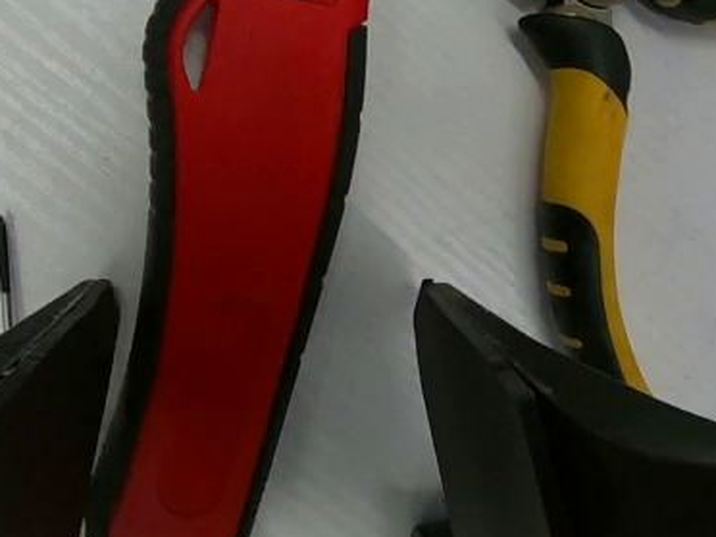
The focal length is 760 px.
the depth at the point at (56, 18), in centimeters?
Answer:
Somewhere near 13.2 centimetres.
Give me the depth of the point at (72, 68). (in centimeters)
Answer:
The point at (72, 68) sits about 13.5 centimetres away.
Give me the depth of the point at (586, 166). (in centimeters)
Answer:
Estimated at 15.0 centimetres.
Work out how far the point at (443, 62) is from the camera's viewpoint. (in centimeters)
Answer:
Looks like 15.1 centimetres.
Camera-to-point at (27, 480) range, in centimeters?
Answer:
I'd say 9.5 centimetres.
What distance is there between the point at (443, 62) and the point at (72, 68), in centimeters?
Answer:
Straight line: 7.2 centimetres.
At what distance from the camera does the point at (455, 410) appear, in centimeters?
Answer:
The point at (455, 410) sits about 11.9 centimetres away.
